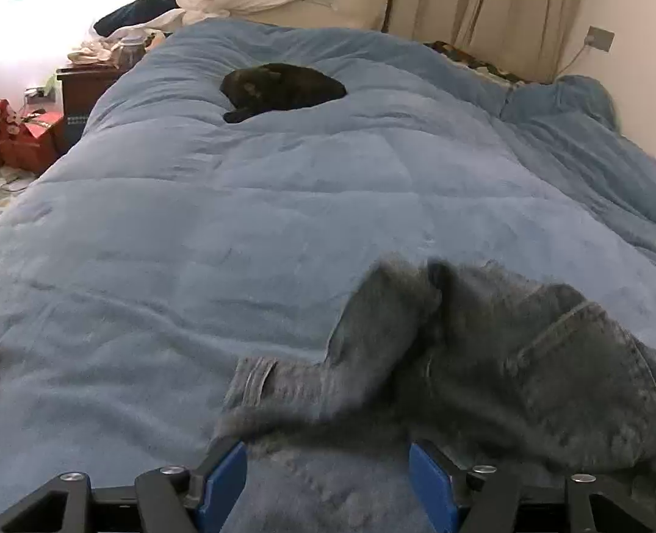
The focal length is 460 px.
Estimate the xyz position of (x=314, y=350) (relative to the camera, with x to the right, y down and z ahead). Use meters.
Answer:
(-0.012, 0.074, 0.397)

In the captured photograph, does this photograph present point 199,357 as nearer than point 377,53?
Yes

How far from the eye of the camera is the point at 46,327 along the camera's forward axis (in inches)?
13.74

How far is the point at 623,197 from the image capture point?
1.00 m

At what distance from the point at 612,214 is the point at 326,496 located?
1.00 meters

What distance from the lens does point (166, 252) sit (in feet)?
1.60

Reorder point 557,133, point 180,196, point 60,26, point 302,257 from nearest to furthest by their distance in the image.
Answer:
point 302,257, point 180,196, point 557,133, point 60,26

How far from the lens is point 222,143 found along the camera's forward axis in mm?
804

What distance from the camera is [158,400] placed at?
1.056 ft

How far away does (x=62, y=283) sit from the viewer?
1.325 feet

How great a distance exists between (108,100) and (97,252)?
81.5 cm

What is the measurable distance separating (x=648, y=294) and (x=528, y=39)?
5.288 ft

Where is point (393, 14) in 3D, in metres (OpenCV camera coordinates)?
(0.254, -1.031, 1.622)

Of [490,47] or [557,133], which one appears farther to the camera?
[490,47]

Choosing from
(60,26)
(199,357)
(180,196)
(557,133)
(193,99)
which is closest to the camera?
(199,357)

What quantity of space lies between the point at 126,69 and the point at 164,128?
3.354 ft

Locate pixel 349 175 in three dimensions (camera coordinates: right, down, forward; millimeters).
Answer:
(33, -145, 710)

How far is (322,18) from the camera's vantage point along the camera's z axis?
1.66 metres

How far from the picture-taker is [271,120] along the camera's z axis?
967mm

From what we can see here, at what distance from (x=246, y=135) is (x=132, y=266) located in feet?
1.60

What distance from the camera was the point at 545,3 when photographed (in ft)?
5.09

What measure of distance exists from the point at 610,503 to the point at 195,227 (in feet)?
1.73

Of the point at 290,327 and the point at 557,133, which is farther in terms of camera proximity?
the point at 557,133
